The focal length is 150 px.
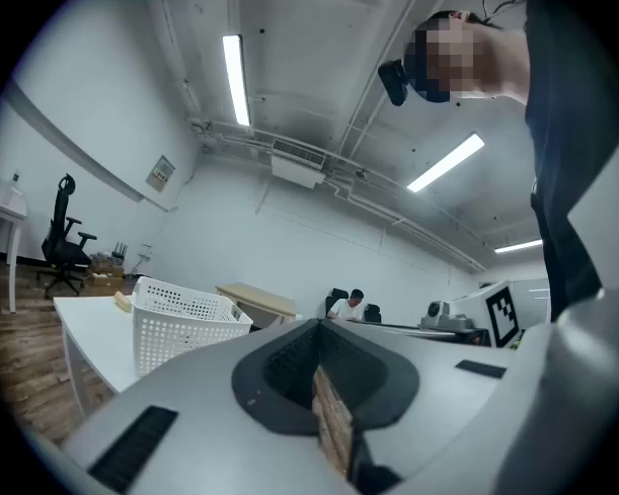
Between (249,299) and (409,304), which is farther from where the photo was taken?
(409,304)

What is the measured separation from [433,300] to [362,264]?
2.23m

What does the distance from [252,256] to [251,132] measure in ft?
7.40

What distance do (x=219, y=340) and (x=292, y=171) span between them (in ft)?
8.96

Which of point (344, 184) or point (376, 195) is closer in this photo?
point (344, 184)

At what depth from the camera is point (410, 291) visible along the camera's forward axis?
2999mm

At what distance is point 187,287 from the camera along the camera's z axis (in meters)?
2.38

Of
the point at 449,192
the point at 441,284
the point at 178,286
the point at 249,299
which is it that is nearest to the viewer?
the point at 178,286

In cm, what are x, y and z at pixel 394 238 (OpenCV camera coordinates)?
(192.9, -20.6, 318.8)

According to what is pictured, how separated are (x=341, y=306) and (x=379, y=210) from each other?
192.1cm

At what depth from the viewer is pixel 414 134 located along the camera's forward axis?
1765 millimetres

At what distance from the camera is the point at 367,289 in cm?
286.9

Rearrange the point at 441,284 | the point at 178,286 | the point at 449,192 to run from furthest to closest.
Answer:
the point at 441,284 > the point at 449,192 > the point at 178,286

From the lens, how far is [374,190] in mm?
3097

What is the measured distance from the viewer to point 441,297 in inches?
122.17

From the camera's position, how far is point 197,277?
8.017 ft

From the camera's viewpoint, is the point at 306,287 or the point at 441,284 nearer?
the point at 306,287

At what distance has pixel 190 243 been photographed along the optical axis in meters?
2.52

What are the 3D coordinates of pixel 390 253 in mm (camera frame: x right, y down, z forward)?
(1771, 136, 3100)

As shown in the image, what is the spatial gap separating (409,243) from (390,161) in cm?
192.8

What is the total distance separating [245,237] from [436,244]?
4.14 metres

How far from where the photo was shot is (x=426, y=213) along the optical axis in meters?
3.17

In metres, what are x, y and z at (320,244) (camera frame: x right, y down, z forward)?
(0.213, -0.058, 2.905)
